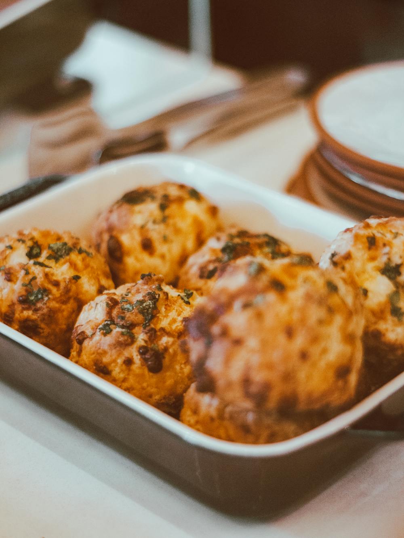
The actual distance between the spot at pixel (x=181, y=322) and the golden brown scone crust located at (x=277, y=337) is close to 7.8 centimetres.
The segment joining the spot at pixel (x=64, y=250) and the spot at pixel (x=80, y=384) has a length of 9.6 centimetres.
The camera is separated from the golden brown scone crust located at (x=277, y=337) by 33.0 centimetres.
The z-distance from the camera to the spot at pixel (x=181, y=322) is 39.9 centimetres.
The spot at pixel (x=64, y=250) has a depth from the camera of 44.0 centimetres.
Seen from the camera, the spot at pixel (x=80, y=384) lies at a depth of 36.4 centimetres.
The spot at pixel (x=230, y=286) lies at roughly 34.0 centimetres from the camera.
